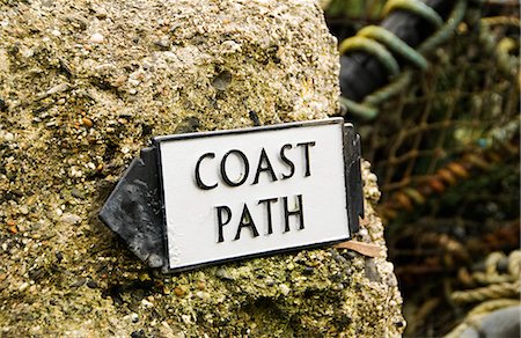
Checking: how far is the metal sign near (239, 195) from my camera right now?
1.43 m.
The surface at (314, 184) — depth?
1.49 m.
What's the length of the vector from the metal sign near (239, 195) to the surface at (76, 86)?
0.21 m.
